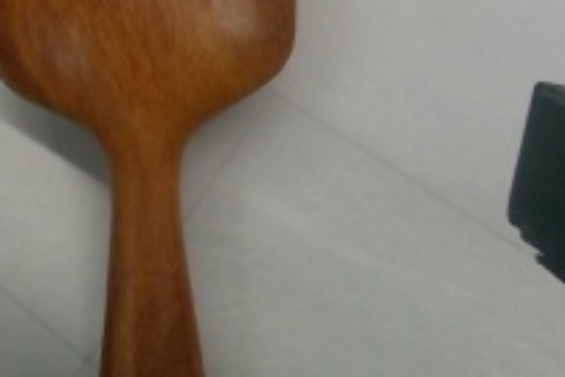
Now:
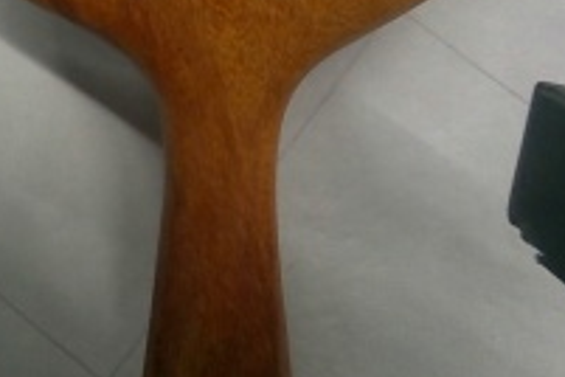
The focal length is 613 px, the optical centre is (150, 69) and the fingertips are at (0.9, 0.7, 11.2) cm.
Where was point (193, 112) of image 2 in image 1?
[122, 160]
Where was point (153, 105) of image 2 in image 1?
[101, 160]
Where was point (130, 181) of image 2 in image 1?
[93, 213]
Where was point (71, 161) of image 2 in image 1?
[54, 203]
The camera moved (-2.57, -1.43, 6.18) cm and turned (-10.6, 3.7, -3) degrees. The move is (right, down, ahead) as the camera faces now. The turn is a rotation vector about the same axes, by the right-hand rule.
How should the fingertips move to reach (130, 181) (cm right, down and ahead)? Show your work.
Match in image 1: (93, 213)
Lens distortion: small
With the camera's turn undone = (93, 213) rotated by (10.6, -3.7, 3) degrees = (50, 94)
Parallax in y = 94 − 181 = -87 px
Pixels from centre = 94 − 69 = 25 px
Depth = (focal length × move down − pixels from centre × move ahead) / parallax = (613 × (-1.43) − 25 × 6.18) / (-87) = (-876.59 − 154.5) / (-87) = -1031.09 / (-87) = 11.9 cm
Right of the camera = (x − centre x) × depth / focal length = (130 − 150) × 11.9 / 613 = -0.4 cm
Down from the camera = (y − centre y) × depth / focal length = (181 − 69) × 11.9 / 613 = 2.2 cm
Offset = (right, down, depth) − fingertips = (-0.4, 2.2, 11.9) − (0.9, 0.7, 11.2) = (-1.3, 1.5, 0.7) cm
If I closed now, would that point be between the fingertips? maybe
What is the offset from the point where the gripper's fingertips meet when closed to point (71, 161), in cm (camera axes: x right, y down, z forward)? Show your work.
Match in image 1: (54, 203)
Lens distortion: small
With the camera's turn undone = (54, 203) rotated by (10.6, -3.7, 3) degrees = (12, 82)
Parallax in y = 82 − 161 = -79 px
Pixels from centre = 82 − 69 = 13 px
Depth = (focal length × move down − pixels from centre × move ahead) / parallax = (613 × (-1.43) − 13 × 6.18) / (-79) = (-876.59 − 80.34) / (-79) = -956.93 / (-79) = 12.1 cm
Right of the camera = (x − centre x) × depth / focal length = (71 − 150) × 12.1 / 613 = -1.6 cm
Down from the camera = (y − centre y) × depth / focal length = (161 − 69) × 12.1 / 613 = 1.8 cm
Offset = (right, down, depth) − fingertips = (-1.6, 1.8, 12.1) − (0.9, 0.7, 11.2) = (-2.5, 1.1, 0.9) cm
If I closed now, would that point be between the fingertips? maybe
